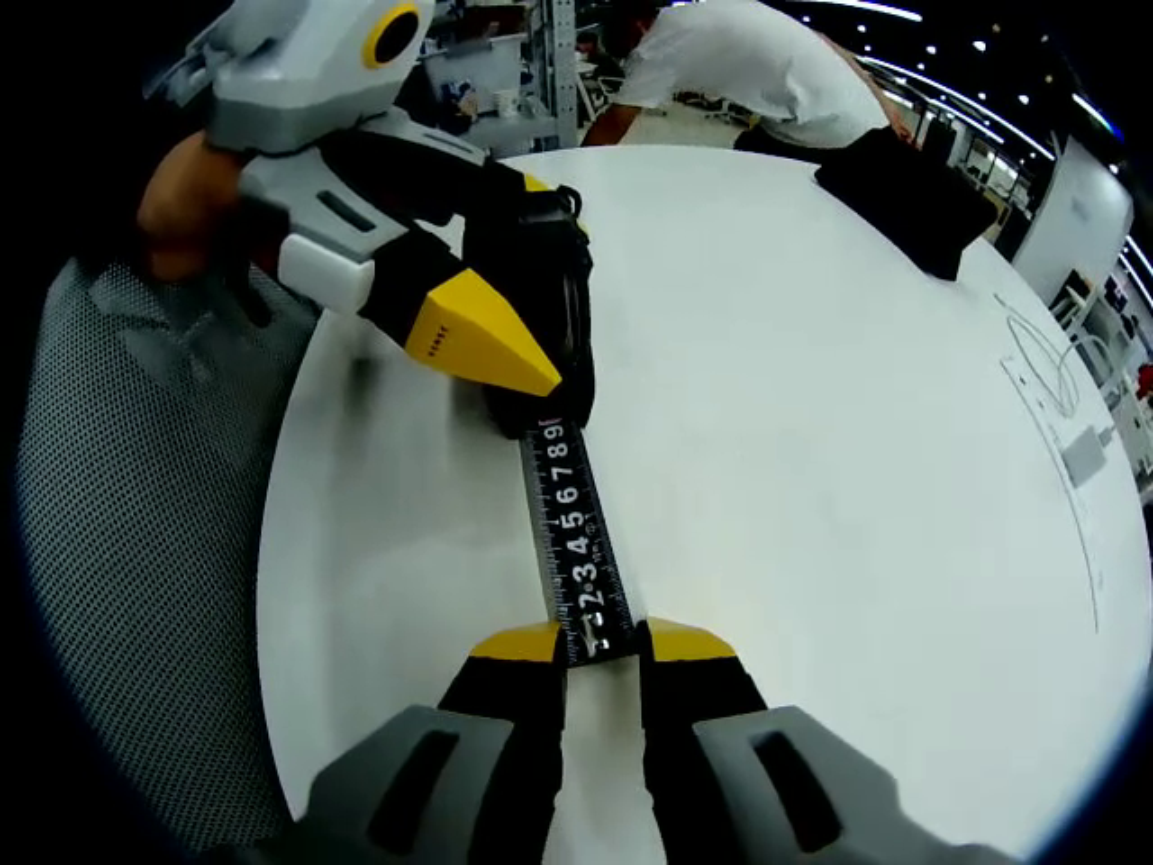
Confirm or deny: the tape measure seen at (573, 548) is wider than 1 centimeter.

Yes

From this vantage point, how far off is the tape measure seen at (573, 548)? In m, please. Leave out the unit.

0.129

